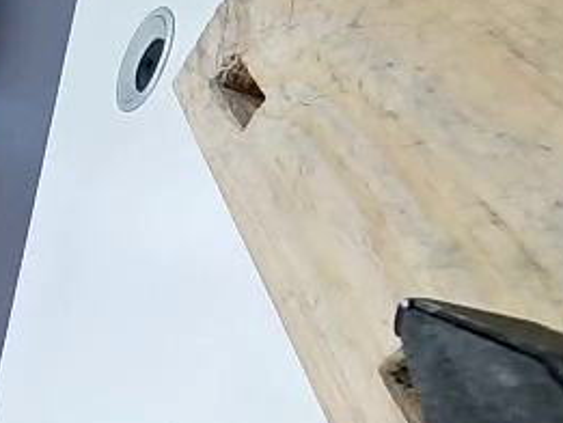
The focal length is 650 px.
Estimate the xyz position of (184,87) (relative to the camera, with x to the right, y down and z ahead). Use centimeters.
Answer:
(-3.8, -4.9, 26.1)

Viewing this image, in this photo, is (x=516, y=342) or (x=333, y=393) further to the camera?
(x=333, y=393)

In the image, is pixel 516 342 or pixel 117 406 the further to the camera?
pixel 117 406

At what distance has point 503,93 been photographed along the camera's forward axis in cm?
15.6

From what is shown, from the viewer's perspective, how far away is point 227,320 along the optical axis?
239 millimetres

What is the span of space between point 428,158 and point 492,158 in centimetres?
1.5

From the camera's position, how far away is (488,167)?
15.1 centimetres

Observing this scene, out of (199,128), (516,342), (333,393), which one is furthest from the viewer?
(199,128)

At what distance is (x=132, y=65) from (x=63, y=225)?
0.103 metres

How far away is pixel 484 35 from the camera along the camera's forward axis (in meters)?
0.165

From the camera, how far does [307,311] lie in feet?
0.574

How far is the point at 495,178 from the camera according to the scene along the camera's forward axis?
0.490 ft

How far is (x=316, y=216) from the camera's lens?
183 mm

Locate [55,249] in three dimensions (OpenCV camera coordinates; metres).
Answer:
(-0.138, 0.022, 0.382)

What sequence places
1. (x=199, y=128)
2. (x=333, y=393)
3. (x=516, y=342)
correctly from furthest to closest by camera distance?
(x=199, y=128) > (x=333, y=393) > (x=516, y=342)

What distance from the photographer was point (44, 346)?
356 millimetres

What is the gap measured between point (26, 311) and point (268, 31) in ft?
0.829

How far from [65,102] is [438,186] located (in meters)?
0.346

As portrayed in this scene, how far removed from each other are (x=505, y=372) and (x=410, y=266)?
0.081 metres

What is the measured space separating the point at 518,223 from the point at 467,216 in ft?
0.036

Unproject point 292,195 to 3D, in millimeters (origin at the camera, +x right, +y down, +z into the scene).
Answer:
(3, -4, 193)

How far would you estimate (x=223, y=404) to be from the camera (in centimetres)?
22.6
